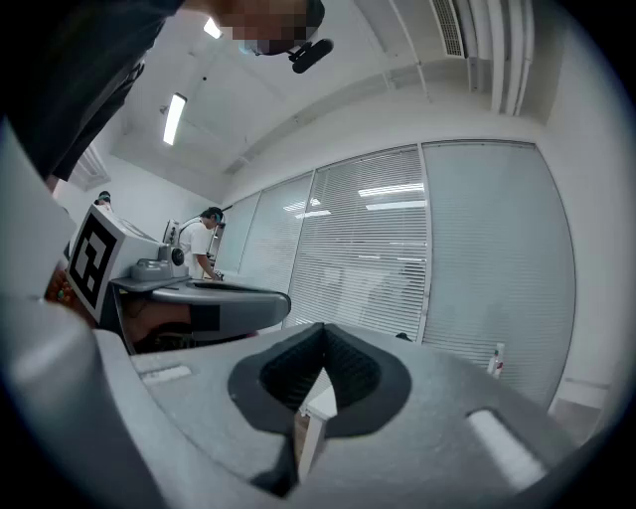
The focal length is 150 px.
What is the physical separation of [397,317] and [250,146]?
372.0cm

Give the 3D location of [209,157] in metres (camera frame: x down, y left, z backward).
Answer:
(-2.345, 2.784, -2.891)

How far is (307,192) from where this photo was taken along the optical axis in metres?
1.617

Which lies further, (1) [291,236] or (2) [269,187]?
(2) [269,187]

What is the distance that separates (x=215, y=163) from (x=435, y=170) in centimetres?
456.9

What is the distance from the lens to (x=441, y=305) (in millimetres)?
700

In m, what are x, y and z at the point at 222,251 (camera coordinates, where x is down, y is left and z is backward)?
(-0.002, 1.970, -2.700)

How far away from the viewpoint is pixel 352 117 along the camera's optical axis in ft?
5.089

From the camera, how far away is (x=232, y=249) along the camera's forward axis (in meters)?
2.406

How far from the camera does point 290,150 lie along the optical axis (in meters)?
2.126

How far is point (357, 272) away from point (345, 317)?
0.335 meters

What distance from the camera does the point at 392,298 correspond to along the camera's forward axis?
0.880 metres

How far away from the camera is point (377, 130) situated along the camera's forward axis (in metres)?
1.284

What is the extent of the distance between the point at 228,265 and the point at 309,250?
179.4cm

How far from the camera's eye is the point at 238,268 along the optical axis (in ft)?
6.797

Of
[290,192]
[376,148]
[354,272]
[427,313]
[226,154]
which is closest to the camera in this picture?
[427,313]

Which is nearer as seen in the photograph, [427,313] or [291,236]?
[427,313]

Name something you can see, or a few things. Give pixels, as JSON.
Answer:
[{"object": "ceiling strip light", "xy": [175, 117]}]
